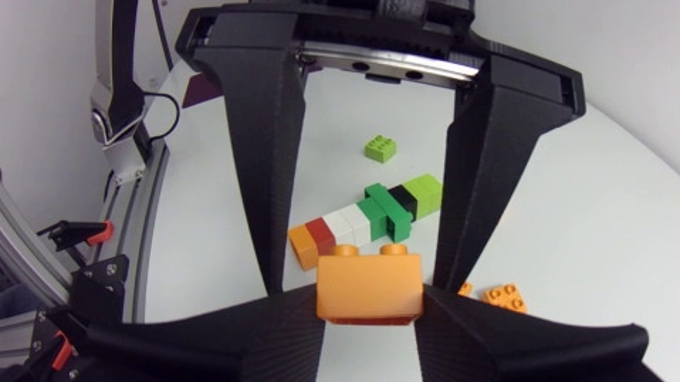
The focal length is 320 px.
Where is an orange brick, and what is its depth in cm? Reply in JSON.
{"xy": [368, 284], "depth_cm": 10.0}
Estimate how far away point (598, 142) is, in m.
0.48
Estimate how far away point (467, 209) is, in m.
0.10
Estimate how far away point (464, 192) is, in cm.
10.0
